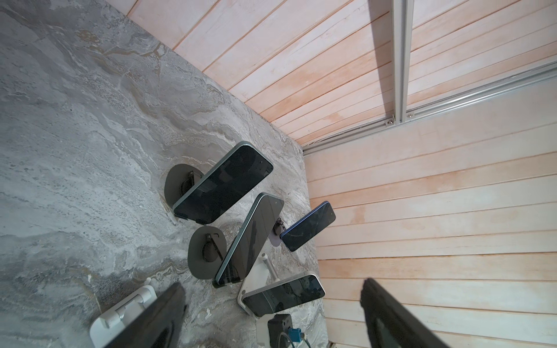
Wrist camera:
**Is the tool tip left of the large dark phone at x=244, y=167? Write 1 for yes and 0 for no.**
0

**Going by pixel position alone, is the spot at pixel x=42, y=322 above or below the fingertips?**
below

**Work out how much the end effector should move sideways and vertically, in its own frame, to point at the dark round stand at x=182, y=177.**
left 14.9 cm, down 5.7 cm

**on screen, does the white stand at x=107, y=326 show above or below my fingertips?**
below

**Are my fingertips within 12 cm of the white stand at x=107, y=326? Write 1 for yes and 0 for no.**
0

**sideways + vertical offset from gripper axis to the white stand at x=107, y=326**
left 17.2 cm, down 13.2 cm

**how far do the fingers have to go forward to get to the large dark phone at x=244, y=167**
about 18.2 cm

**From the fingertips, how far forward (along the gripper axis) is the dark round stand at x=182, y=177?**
about 23.9 cm

